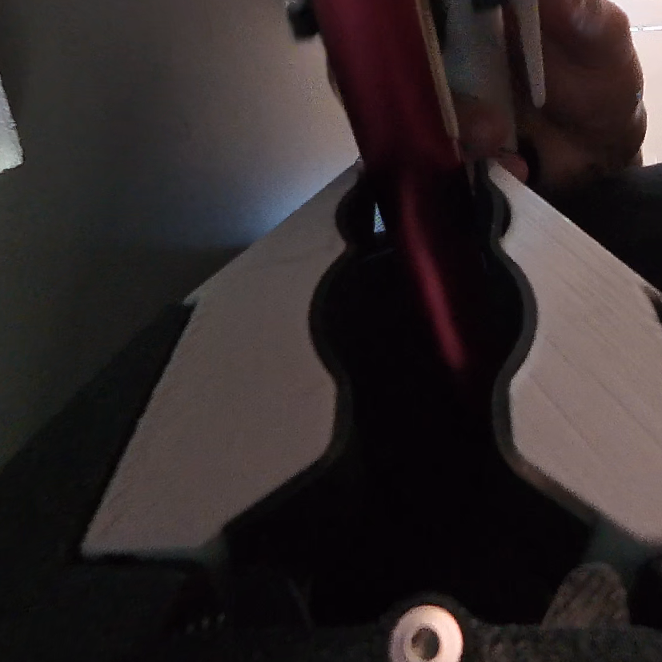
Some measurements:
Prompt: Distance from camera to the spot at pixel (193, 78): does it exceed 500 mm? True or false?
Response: False

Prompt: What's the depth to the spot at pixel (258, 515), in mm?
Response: About 71 mm

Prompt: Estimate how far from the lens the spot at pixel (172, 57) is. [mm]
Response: About 234 mm

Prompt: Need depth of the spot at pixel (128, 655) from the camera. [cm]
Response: About 6.3 cm

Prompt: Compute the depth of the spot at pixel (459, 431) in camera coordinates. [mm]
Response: About 198 mm

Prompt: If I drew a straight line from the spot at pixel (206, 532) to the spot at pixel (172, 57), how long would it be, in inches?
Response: About 8.2 in

